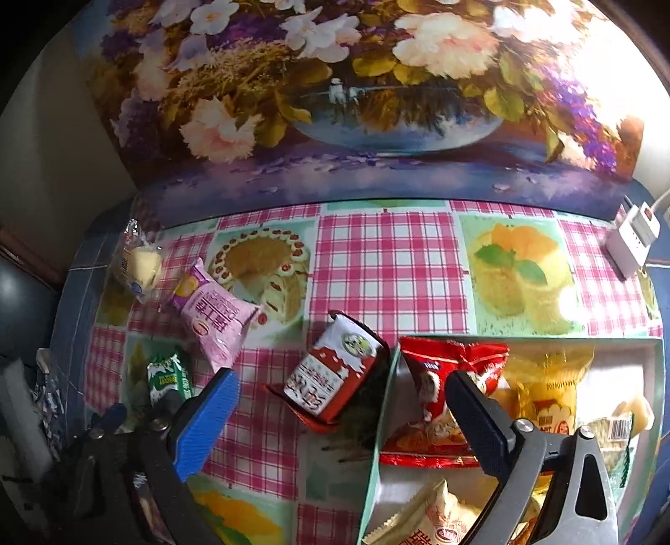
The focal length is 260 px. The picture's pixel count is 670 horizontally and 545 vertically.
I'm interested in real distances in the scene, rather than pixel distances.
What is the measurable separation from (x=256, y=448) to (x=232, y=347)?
8.3cm

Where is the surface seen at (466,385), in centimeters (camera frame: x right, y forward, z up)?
(4.9, 8.7, -3.5)

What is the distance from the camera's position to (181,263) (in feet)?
0.83

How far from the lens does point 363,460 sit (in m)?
0.15

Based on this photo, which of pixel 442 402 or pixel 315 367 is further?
pixel 315 367

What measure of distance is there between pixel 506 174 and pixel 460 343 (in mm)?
163

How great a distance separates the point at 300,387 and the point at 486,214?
0.707 feet

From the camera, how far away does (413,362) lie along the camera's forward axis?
0.14 metres

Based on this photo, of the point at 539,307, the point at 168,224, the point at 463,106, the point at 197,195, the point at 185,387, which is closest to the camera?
the point at 463,106

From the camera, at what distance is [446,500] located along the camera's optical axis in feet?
0.35

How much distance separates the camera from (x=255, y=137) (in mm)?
186

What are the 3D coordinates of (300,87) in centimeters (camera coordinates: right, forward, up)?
(-2.9, 14.8, 15.8)

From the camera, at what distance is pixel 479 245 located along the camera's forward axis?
0.19 m

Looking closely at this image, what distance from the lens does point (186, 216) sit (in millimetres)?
268

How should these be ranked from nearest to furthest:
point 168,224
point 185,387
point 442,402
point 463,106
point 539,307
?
point 442,402 < point 463,106 < point 539,307 < point 185,387 < point 168,224

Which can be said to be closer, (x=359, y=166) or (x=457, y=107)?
(x=457, y=107)

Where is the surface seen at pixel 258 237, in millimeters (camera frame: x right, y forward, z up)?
(-80, 241, 57)

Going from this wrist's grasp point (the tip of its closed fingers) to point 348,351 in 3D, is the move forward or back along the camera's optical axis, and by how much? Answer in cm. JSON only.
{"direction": "forward", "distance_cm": 3.0}

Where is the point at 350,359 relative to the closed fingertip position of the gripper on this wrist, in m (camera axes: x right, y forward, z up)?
(0.006, 0.028, -0.003)

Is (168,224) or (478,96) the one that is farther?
(168,224)

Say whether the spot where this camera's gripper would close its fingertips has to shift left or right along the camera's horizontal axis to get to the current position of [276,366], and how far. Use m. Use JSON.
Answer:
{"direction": "left", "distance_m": 0.050}

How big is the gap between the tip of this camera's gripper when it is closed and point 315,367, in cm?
3.7

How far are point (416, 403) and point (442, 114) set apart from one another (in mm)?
206

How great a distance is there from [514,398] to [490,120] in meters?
0.21

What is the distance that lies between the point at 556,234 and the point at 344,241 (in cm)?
21.3

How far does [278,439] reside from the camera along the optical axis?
0.557 ft

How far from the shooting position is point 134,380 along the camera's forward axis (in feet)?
0.70
